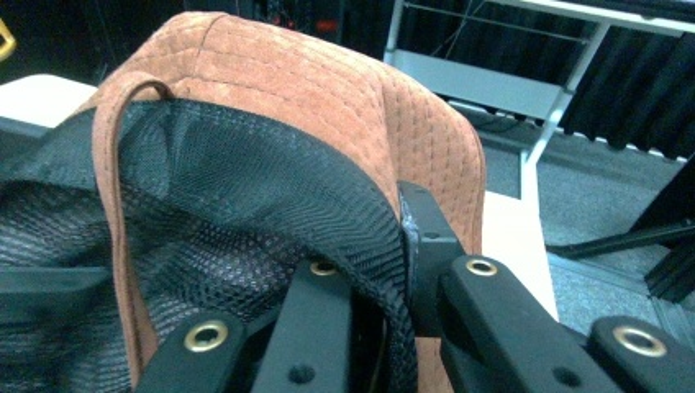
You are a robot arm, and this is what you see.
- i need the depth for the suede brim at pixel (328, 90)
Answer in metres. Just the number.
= 0.116
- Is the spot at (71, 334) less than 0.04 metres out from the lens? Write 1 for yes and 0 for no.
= 0
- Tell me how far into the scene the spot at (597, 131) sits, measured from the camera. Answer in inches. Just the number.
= 75.8
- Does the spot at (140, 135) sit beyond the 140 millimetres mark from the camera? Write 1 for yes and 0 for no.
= 0
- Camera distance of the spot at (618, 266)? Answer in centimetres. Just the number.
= 122.2
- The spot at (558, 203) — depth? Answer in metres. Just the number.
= 1.484
